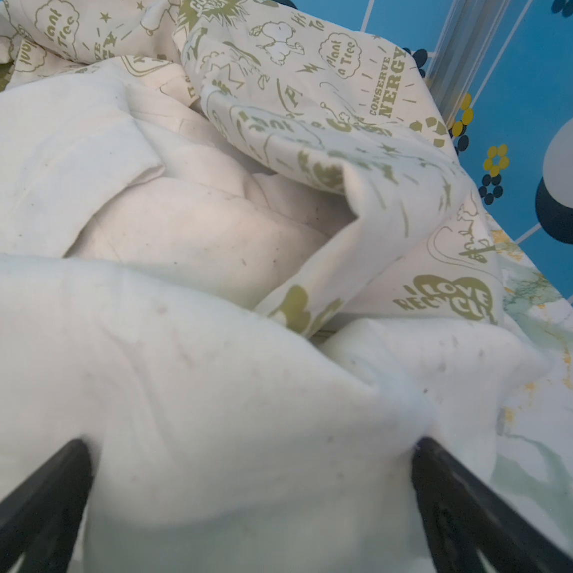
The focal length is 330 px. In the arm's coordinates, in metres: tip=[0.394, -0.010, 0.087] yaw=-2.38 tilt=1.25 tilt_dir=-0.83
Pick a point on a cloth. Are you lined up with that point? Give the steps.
Cloth: at (219, 197)
Spot straight below the gripper: (232, 514)
Error right in the picture ≈ -0.012 m
Error up in the picture ≈ 0.083 m
Picture right, in the arm's axes = (cos(yaw), sin(yaw)) = (cos(-2.38), sin(-2.38)) = (-0.724, -0.690)
Picture up, in the arm's axes = (-sin(yaw), cos(yaw)) = (0.690, -0.724)
Move = error right * picture right + error up * picture up = -0.012 * (-0.724, -0.690) + 0.083 * (0.690, -0.724) = (0.066, -0.052) m
Target = tip + move = (0.394, -0.010) + (0.066, -0.052) = (0.460, -0.062) m
Distance to move = sqrt(0.066^2 + (-0.052)^2) = 0.084 m
Lined up (within 0.02 m)? 0.084 >= 0.02, so no
